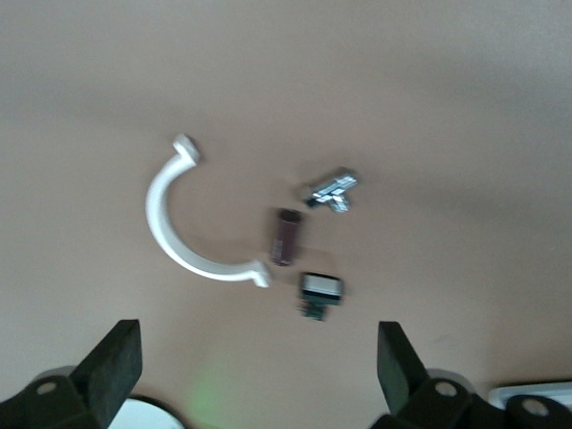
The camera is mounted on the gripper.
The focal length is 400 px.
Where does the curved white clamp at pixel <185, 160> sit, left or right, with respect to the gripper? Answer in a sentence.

Measured against the claw, the curved white clamp at pixel <185, 160> lies left.

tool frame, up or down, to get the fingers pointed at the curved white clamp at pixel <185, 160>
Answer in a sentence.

In the gripper's own frame, the vertical direction toward the curved white clamp at pixel <185, 160> is up.

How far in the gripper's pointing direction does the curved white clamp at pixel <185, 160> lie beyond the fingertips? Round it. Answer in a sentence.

Only counting the approach direction, the curved white clamp at pixel <185, 160> is forward of the fingertip plane by 27 cm.

